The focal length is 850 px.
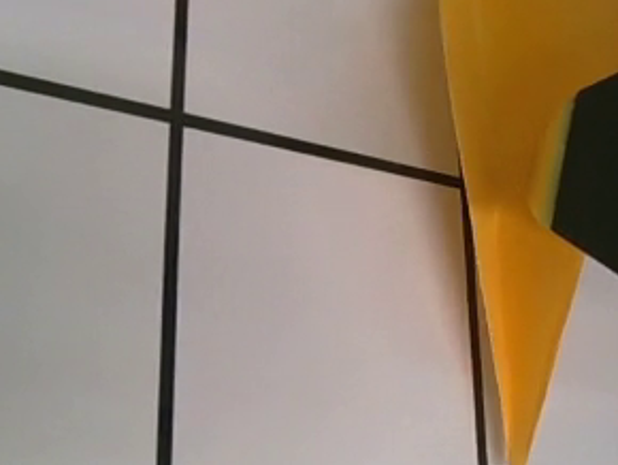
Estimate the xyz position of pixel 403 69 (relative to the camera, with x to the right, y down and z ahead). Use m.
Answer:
(0.030, -0.052, 0.266)

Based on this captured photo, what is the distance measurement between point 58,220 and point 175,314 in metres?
0.035

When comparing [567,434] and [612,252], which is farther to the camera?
[567,434]

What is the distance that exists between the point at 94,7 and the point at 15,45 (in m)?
0.024

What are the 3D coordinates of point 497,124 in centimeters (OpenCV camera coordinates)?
(5.9, -3.4, 26.3)

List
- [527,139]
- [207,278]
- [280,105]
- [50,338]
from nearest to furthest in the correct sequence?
[50,338], [207,278], [280,105], [527,139]

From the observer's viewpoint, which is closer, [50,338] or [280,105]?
[50,338]

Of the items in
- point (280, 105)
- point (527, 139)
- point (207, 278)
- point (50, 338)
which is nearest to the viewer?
point (50, 338)

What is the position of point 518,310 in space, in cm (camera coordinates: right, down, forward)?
(6.2, 2.3, 24.7)

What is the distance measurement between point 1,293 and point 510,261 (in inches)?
5.63

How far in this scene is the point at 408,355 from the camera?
0.787 ft

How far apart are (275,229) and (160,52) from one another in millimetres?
55

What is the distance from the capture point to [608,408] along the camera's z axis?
11.08 inches

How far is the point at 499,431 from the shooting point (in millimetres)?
252

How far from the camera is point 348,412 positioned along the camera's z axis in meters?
0.224

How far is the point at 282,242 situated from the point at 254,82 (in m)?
0.045

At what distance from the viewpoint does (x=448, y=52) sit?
26.5cm

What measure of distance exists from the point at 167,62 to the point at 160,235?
47mm

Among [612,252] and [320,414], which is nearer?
[612,252]

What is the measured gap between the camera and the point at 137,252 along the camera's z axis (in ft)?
0.665

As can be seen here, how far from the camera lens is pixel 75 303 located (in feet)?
0.628

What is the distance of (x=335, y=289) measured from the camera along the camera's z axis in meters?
0.232

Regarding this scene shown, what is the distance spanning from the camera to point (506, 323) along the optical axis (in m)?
0.245
